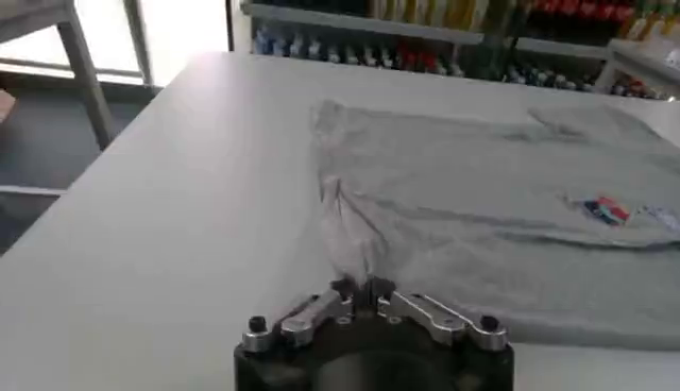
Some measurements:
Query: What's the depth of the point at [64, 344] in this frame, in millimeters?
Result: Seen from the camera, the point at [64, 344] lies at a depth of 199 mm.
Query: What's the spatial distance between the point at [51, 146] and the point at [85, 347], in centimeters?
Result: The distance from the point at [51, 146] to the point at [85, 347] is 193.8 cm.
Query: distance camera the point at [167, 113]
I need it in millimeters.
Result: The distance between the lens and the point at [167, 113] is 422 mm.
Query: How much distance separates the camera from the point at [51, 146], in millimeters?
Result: The depth of the point at [51, 146] is 1655 mm.
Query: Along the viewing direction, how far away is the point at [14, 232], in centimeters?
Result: In camera coordinates, the point at [14, 232] has a depth of 123.1 cm.
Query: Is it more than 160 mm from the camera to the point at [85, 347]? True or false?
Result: True.
